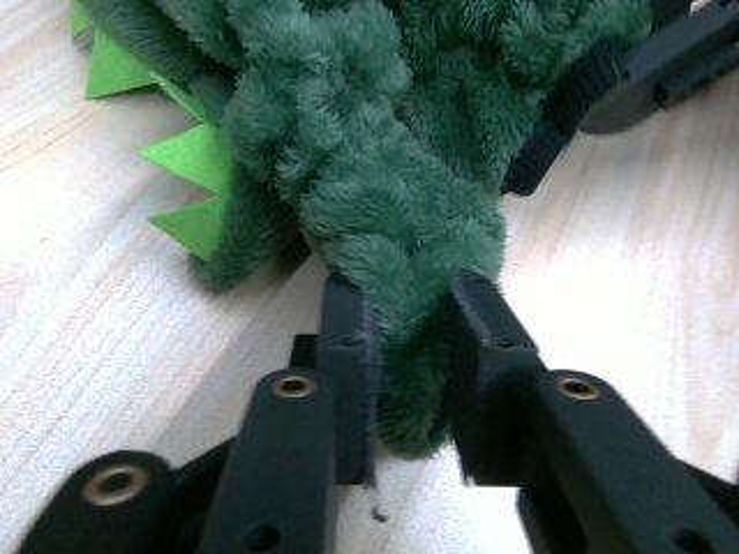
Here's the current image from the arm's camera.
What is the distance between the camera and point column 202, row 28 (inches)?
About 4.2 in.
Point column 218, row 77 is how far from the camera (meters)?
About 0.119 m.
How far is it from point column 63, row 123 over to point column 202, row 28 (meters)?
About 0.056 m.
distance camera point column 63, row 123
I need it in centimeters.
About 13.3 cm.
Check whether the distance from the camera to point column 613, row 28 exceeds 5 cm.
Yes.
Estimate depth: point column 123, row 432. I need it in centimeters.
About 10.6 cm.
